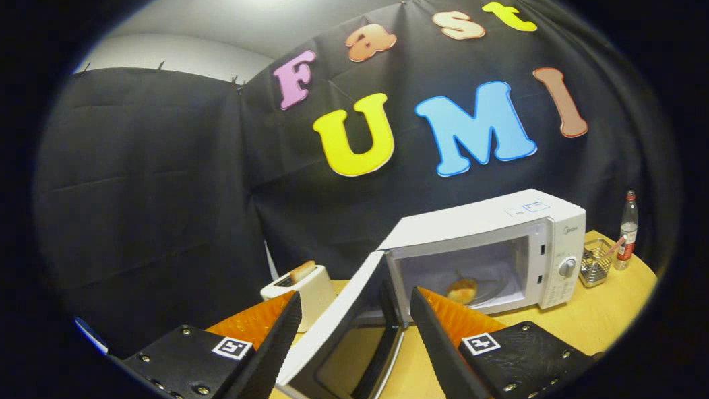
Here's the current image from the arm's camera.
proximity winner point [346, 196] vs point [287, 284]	Point [287, 284]
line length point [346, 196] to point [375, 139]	0.262 m
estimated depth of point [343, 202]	0.832 m
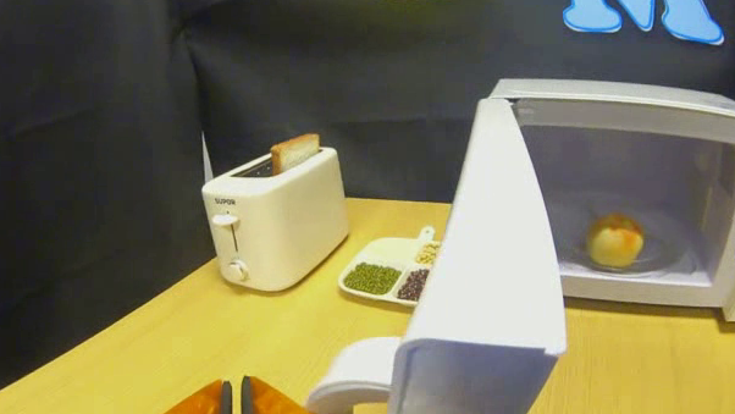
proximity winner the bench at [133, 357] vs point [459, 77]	The bench at [133, 357]
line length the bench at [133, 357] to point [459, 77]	0.716 m
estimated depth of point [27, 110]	0.503 m
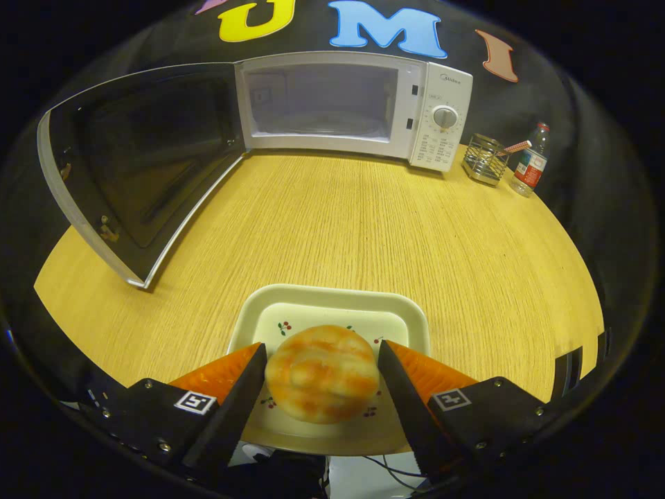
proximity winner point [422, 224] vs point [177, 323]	Point [177, 323]
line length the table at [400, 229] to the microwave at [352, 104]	0.255 m
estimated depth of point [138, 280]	0.177 m
